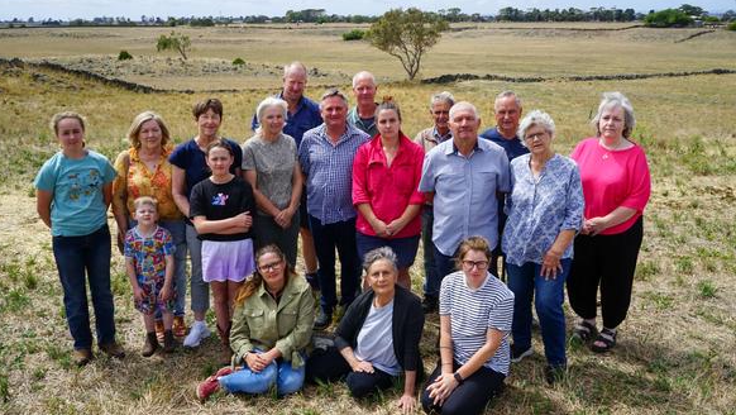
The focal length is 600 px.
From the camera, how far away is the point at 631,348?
4.95 m

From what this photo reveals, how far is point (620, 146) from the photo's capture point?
448cm

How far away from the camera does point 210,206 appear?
14.8 ft

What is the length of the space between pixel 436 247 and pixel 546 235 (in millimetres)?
888

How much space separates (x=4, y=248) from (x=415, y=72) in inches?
1515

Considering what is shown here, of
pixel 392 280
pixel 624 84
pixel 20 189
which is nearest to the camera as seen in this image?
pixel 392 280

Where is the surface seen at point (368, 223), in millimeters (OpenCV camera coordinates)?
(6, 126, 4795)

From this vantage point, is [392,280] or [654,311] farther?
[654,311]

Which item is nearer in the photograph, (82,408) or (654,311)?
(82,408)

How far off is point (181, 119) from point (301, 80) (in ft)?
55.0

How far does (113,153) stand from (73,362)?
924cm

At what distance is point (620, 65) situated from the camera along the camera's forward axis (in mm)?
50489

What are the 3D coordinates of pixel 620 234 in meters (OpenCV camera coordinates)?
(1.96, 0.21, 4.61)

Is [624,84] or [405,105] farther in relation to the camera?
[624,84]

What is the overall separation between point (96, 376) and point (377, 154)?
2.71 metres

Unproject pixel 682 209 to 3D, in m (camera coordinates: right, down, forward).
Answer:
(4.65, 0.03, 8.76)

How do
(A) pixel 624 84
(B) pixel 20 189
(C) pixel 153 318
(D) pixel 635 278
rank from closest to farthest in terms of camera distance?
(C) pixel 153 318, (D) pixel 635 278, (B) pixel 20 189, (A) pixel 624 84

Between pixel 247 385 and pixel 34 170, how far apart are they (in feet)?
30.7

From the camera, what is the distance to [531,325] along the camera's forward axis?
16.9ft

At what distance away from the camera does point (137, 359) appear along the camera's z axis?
15.9 feet

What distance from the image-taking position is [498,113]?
4827mm

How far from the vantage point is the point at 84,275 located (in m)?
4.73

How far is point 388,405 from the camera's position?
415cm
